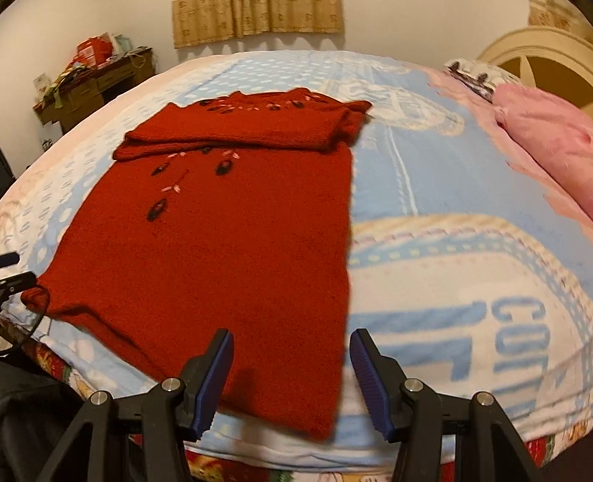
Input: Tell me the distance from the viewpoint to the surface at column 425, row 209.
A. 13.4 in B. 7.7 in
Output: B
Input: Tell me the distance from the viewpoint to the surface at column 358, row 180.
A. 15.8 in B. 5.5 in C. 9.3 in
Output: C
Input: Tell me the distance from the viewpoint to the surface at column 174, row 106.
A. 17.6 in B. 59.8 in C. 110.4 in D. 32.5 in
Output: A
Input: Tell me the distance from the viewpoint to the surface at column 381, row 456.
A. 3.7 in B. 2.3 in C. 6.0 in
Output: A
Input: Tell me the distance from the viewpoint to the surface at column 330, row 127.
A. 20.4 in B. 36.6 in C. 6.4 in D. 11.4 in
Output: D
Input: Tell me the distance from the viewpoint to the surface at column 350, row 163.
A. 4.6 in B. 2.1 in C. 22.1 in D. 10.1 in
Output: D
